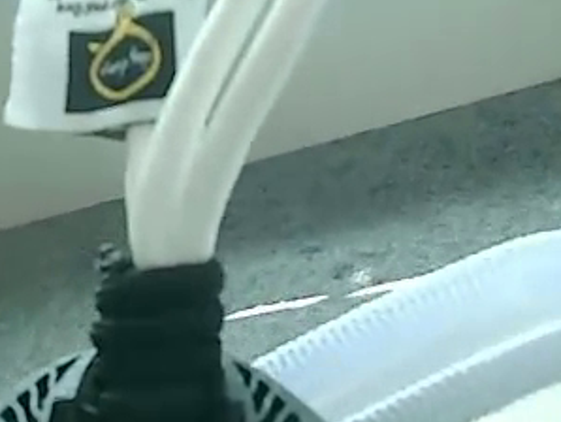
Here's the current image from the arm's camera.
Say which is nearer to the lens: point (x=428, y=93) or point (x=164, y=189). Pretty sure it's point (x=164, y=189).
i need the depth for point (x=324, y=172) 0.670 metres or so.
Which one is closer up, point (x=19, y=191) or point (x=416, y=12)? Point (x=416, y=12) is the nearer one.
Say how far point (x=164, y=189) is from point (x=416, y=12). Just about 0.560 metres.
